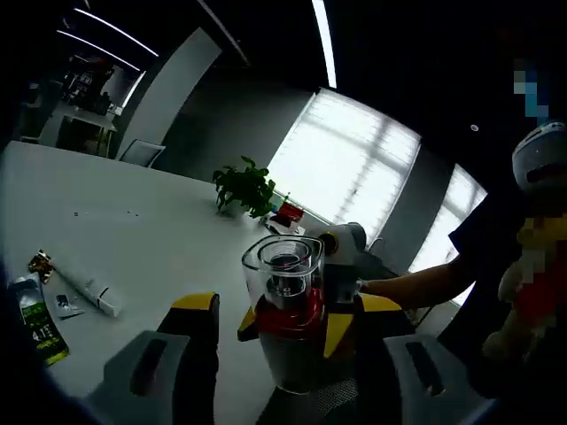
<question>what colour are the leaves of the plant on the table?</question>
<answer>green</answer>
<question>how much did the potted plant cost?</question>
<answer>i can't tell the plant's price from a photo.</answer>
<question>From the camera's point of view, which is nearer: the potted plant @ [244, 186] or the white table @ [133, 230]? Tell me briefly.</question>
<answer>The white table.</answer>
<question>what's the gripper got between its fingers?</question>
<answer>a clear cup-like container</answer>
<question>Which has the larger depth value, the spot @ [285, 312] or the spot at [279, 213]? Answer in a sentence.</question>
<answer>The farther one is the spot at [279, 213].</answer>
